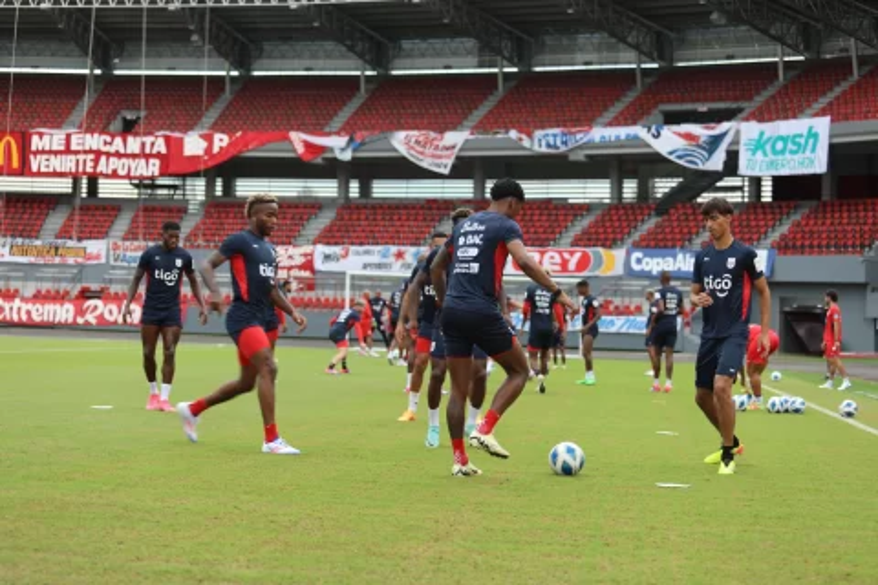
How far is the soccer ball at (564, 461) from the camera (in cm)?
963.3
